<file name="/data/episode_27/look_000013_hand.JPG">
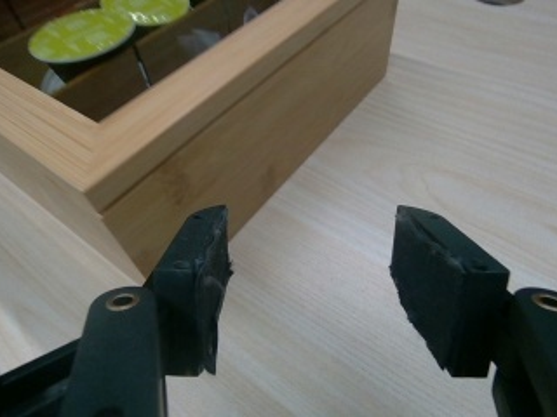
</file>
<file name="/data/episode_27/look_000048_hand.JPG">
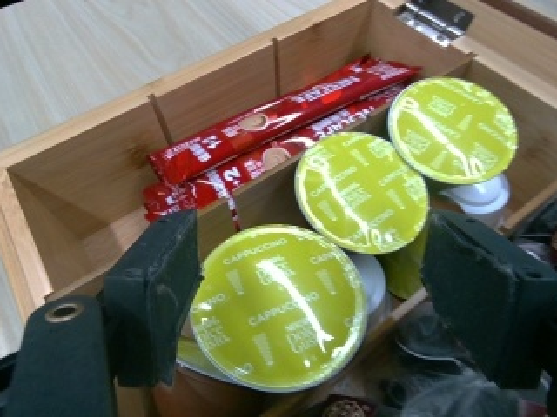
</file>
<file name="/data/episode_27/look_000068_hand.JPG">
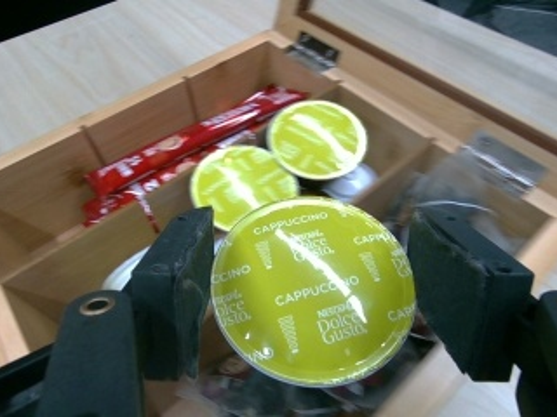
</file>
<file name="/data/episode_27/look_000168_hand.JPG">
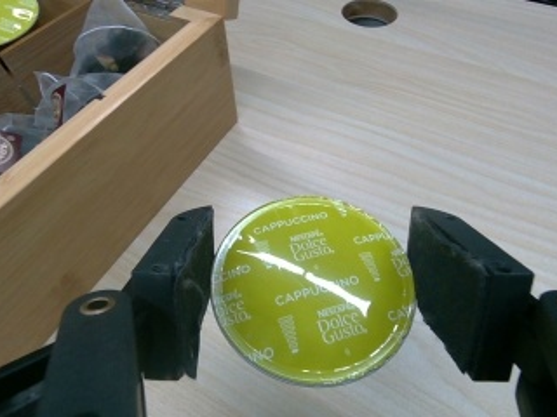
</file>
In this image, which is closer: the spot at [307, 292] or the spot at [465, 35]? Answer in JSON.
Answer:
{"estimate": "spot at [307, 292]"}
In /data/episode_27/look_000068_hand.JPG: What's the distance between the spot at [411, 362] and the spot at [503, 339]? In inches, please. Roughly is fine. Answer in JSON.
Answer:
{"estimate_in": 3}
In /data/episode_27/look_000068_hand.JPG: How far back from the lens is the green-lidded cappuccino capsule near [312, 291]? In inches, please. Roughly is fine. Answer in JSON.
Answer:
{"estimate_in": 3}
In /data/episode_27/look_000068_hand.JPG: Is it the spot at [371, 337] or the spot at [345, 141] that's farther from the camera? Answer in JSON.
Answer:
{"estimate": "spot at [345, 141]"}
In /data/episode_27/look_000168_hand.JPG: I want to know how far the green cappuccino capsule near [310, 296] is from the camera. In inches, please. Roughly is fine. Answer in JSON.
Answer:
{"estimate_in": 3}
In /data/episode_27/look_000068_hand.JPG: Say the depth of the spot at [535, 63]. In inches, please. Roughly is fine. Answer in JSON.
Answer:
{"estimate_in": 15}
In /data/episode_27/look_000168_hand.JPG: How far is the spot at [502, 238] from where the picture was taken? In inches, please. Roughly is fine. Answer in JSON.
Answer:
{"estimate_in": 8}
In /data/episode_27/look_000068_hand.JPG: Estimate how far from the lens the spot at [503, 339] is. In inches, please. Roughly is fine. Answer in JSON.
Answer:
{"estimate_in": 3}
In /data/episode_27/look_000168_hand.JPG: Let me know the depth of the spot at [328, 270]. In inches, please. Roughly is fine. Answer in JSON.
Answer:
{"estimate_in": 3}
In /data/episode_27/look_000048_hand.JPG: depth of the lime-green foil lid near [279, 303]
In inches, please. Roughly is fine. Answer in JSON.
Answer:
{"estimate_in": 4}
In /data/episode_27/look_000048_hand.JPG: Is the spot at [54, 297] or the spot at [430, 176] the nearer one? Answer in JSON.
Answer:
{"estimate": "spot at [54, 297]"}
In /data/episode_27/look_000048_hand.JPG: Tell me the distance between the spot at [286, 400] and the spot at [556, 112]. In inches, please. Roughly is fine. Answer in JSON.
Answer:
{"estimate_in": 6}
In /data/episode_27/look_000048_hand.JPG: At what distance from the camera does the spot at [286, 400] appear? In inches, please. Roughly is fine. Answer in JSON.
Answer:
{"estimate_in": 5}
